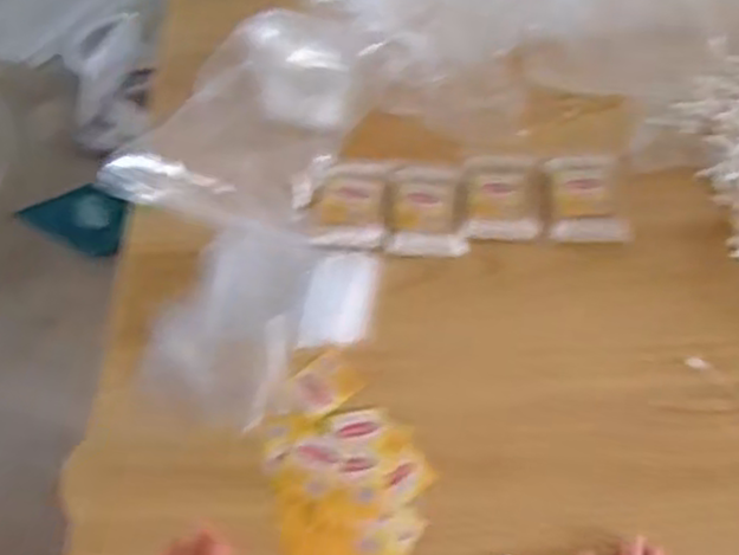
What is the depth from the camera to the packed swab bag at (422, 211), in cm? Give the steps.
Edge pixels: (425, 165), (425, 257)
Real span across the line of sight ~ 7.4 cm
Span in pixels = 257 - 165 = 92 px
Focal length ~ 830 px
Depth = focal length * real span / span in pixels = 830 * 7.4 / 92 = 66.8 cm
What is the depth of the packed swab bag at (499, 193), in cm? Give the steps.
Edge pixels: (503, 157), (503, 241)
Real span across the line of sight ~ 6.8 cm
Span in pixels = 241 - 157 = 84 px
Depth = focal length * real span / span in pixels = 830 * 6.8 / 84 = 67.2 cm
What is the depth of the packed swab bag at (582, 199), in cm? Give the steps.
Edge pixels: (587, 155), (587, 243)
Real span across the line of sight ~ 7.0 cm
Span in pixels = 243 - 155 = 88 px
Depth = focal length * real span / span in pixels = 830 * 7.0 / 88 = 66.0 cm
